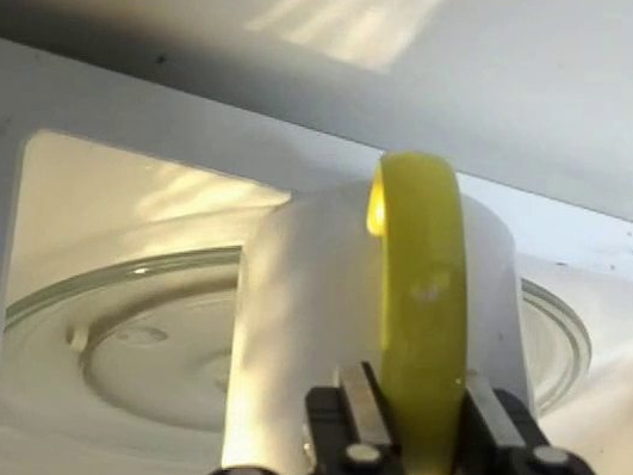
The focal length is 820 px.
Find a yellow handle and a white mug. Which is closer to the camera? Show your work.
Yellow handle: pixel (424, 303), depth ≈ 15.8 cm
White mug: pixel (308, 333), depth ≈ 18.2 cm
Comparison: 15.8 < 18.2
Closer: yellow handle
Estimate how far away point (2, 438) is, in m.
0.437
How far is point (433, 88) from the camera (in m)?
0.271
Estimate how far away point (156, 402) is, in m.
0.398
